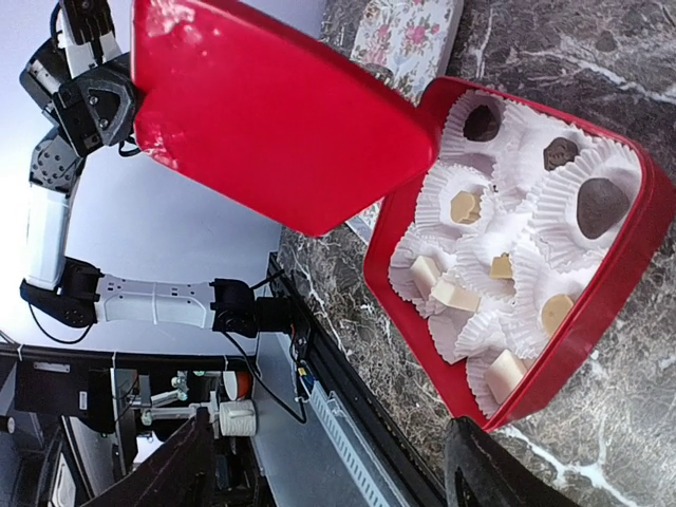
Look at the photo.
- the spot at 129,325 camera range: 74.2 cm.
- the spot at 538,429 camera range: 19.6 cm.
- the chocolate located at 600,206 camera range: 15.7 cm.
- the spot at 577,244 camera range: 17.6 cm.
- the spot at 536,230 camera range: 19.5 cm.
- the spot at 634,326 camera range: 14.7 cm.
